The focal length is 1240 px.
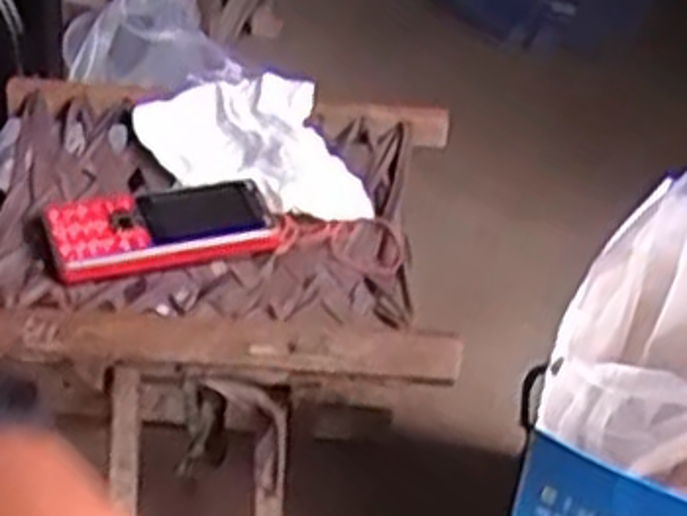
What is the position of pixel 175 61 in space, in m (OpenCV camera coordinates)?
(-0.150, -0.175, 1.105)

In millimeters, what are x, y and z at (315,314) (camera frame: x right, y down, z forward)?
(-15, 30, 658)

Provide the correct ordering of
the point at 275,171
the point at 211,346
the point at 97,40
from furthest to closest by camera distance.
the point at 97,40 > the point at 275,171 > the point at 211,346

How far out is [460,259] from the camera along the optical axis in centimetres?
120.4

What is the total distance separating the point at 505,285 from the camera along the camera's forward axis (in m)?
1.17

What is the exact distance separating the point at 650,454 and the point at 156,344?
11.13 inches

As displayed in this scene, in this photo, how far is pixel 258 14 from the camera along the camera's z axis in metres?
1.47

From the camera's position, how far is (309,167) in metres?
0.75

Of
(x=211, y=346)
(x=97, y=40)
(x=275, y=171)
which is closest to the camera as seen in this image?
(x=211, y=346)

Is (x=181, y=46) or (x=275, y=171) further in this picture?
(x=181, y=46)

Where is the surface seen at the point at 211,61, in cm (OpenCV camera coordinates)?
(-11.9, -17.6, 111.0)

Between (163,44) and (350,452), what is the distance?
40.2cm

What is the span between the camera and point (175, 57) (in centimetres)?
110.7

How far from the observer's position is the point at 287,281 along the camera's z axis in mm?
699

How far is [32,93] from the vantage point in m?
0.78

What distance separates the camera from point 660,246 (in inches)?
31.47

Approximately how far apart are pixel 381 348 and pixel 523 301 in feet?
1.77

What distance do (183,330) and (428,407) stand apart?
1.989ft

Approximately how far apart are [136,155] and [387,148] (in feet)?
0.52

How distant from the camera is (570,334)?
65.9cm

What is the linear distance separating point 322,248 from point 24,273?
0.565 ft

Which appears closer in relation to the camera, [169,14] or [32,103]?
[32,103]
